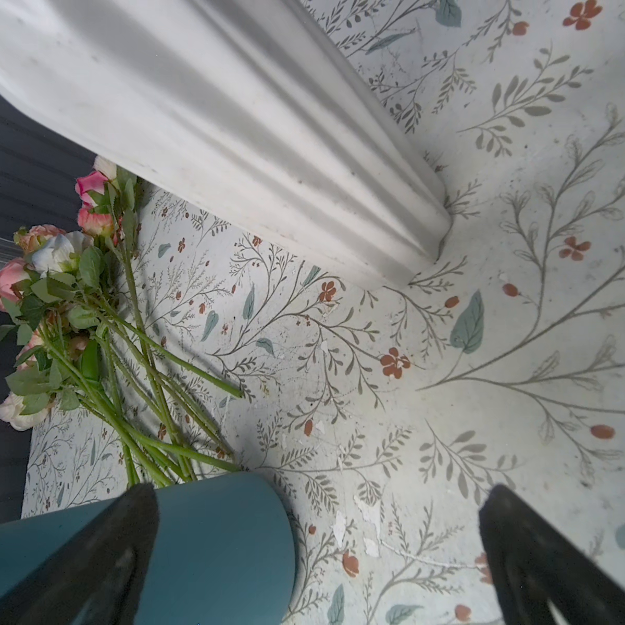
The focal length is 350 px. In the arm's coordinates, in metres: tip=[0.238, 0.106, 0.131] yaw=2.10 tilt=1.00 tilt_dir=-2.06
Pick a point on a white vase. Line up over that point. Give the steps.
White vase: at (214, 94)
Where the gripper would land: (463, 467)
Offset right in the picture ≈ -0.004 m
Offset up in the picture ≈ 0.103 m
Picture right, in the arm's axes = (cos(yaw), sin(yaw)) = (cos(2.10), sin(2.10)) = (-0.505, 0.863)
Picture up, in the arm's axes = (-sin(yaw), cos(yaw)) = (-0.863, -0.505)
Move = offset right × picture right + offset up × picture up = -0.004 × (-0.505, 0.863) + 0.103 × (-0.863, -0.505) = (-0.087, -0.055) m
New position = tip + move = (0.238, 0.106) + (-0.087, -0.055) = (0.151, 0.051) m
Distance to move = √((-0.087)² + (-0.055)²) = 0.103 m
Lined up before the move (within 0.02 m)? 0.103 ≥ 0.02, so no
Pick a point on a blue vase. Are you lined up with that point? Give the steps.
Blue vase: at (221, 571)
Where the gripper would land: (463, 467)
Offset right in the picture ≈ -0.115 m
Offset up in the picture ≈ -0.048 m
Picture right, in the arm's axes = (cos(yaw), sin(yaw)) = (cos(2.10), sin(2.10)) = (-0.505, 0.863)
Picture up, in the arm's axes = (-sin(yaw), cos(yaw)) = (-0.863, -0.505)
Move = offset right × picture right + offset up × picture up = -0.115 × (-0.505, 0.863) + (-0.048) × (-0.863, -0.505) = (0.099, -0.075) m
New position = tip + move = (0.238, 0.106) + (0.099, -0.075) = (0.337, 0.031) m
Distance to move = √(0.099² + (-0.075)²) = 0.124 m
Lined up (within 0.02 m)? 0.124 ≥ 0.02, so no
